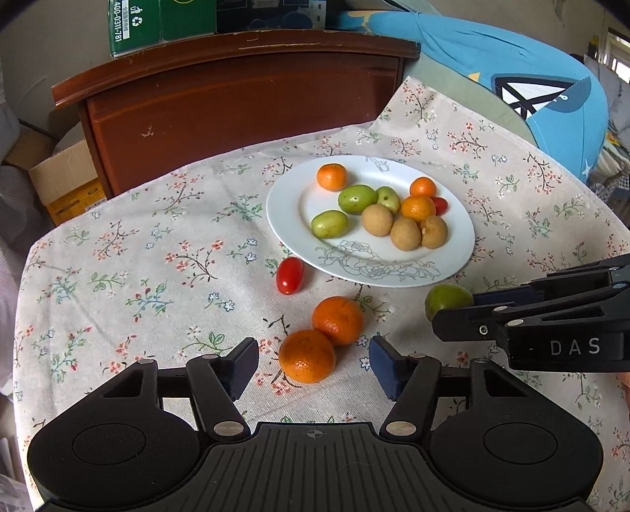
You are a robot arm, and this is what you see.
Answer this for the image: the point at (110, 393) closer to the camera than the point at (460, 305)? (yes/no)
Yes

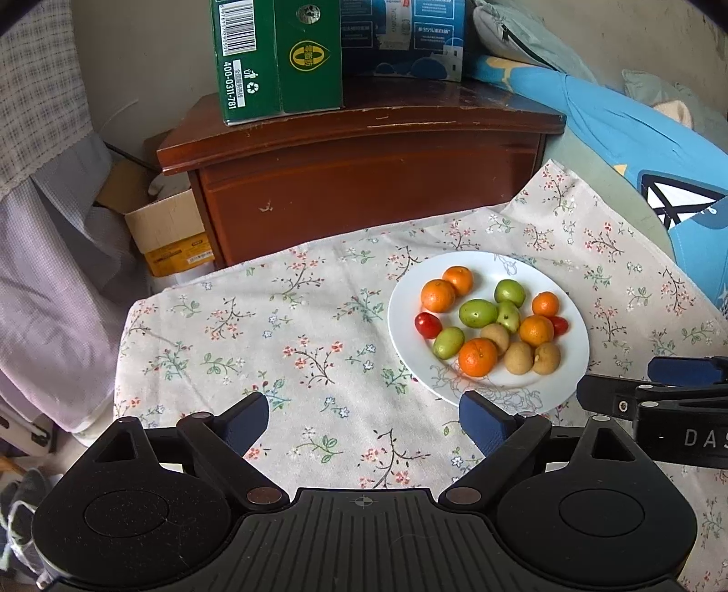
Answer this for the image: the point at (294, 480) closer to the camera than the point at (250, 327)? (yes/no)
Yes

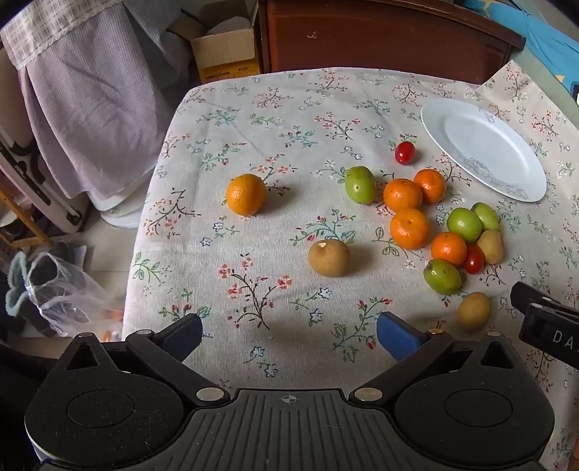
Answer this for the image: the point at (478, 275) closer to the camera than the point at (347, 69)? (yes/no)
Yes

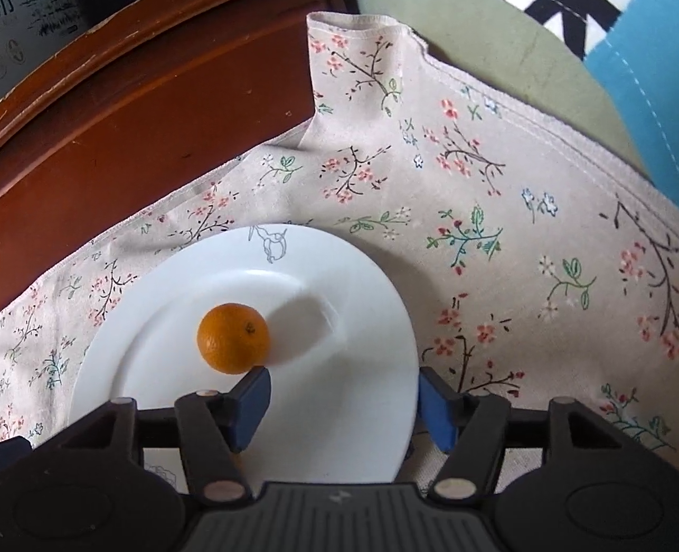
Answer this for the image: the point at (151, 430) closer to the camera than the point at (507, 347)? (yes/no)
Yes

